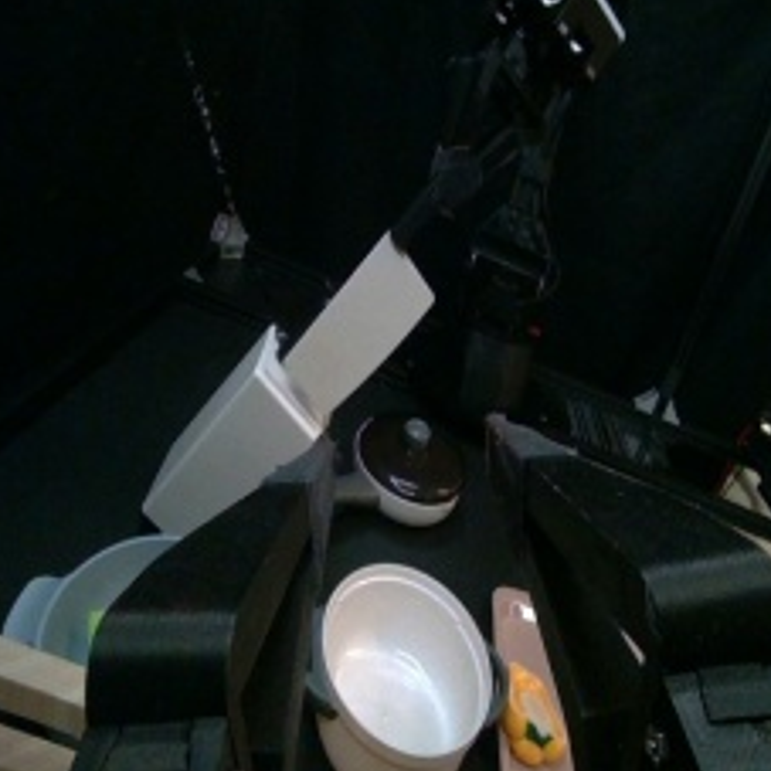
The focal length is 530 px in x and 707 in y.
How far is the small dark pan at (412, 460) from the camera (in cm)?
54.4
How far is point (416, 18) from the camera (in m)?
0.842
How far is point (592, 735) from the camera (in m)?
0.099
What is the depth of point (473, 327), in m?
0.726
